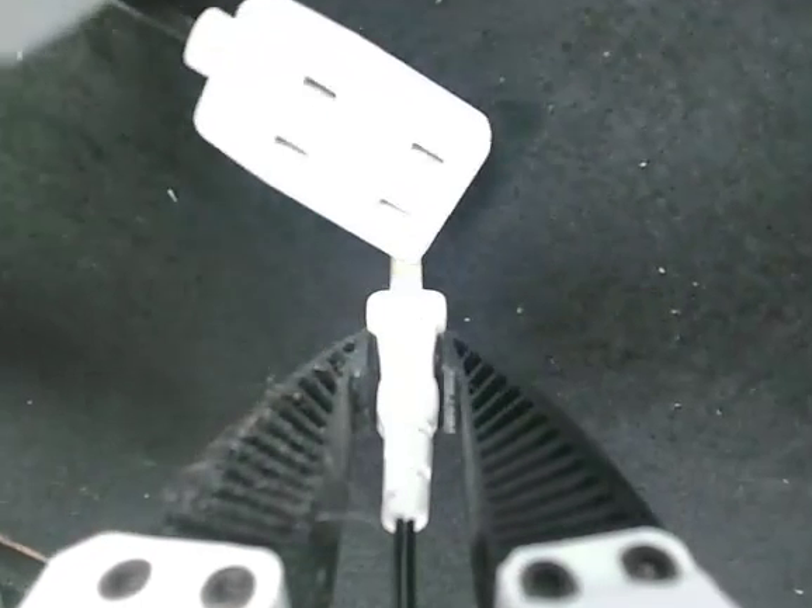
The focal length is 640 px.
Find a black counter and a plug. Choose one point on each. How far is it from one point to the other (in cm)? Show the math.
Black counter: pixel (729, 152), depth ≈ 12.8 cm
Plug: pixel (409, 389), depth ≈ 12.2 cm
Gap in the image plane ≈ 7.9 cm
Depth gap = 12.8 - 12.2 = 0.6 cm
Distance = √(gap in the image plane² + depth gap²) = √(7.9² + 0.6²) = 7.9 cm
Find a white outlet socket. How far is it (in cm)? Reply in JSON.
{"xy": [342, 122], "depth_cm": 11.6}
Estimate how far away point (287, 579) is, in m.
0.076
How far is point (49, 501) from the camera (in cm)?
18.4
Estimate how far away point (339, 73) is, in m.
0.113
